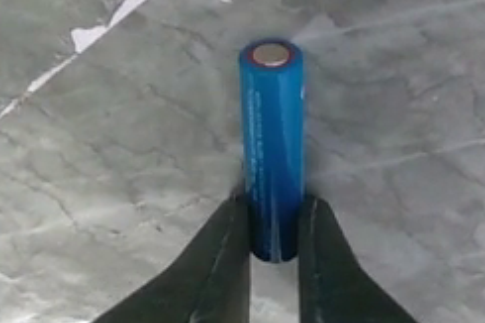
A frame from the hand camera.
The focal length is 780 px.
The blue battery at (x=272, y=64): how wide? Use cm.
Answer: Approximately 1.0cm.
What distance separates the blue battery at (x=272, y=64) from the camera? Use cm.
Answer: Around 12.3cm.
